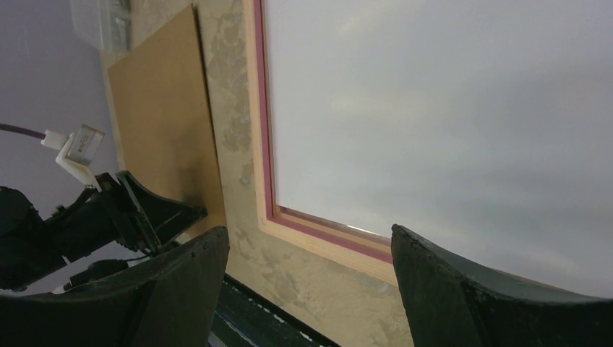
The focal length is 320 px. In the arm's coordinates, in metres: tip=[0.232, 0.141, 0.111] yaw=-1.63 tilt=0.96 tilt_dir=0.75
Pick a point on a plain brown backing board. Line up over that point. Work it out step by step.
Plain brown backing board: pixel (156, 79)
Where the gripper would land: (409, 196)
Offset right in the image ~ -0.423 m
Offset up in the image ~ 0.103 m
Image right, in the arm's axes = (cos(yaw), sin(yaw)) = (cos(-1.63), sin(-1.63)) = (-0.059, -0.998)
Image up, in the arm's axes = (-sin(yaw), cos(yaw)) = (0.998, -0.059)
Move = offset right * image right + offset up * image up = -0.423 * (-0.059, -0.998) + 0.103 * (0.998, -0.059) = (0.128, 0.416) m
Target = tip + move = (0.232, 0.141) + (0.128, 0.416) = (0.360, 0.557) m
Length of the move = sqrt(0.128**2 + 0.416**2) = 0.435 m
Lined up already (within 0.02 m)? 0.435 >= 0.02, so no
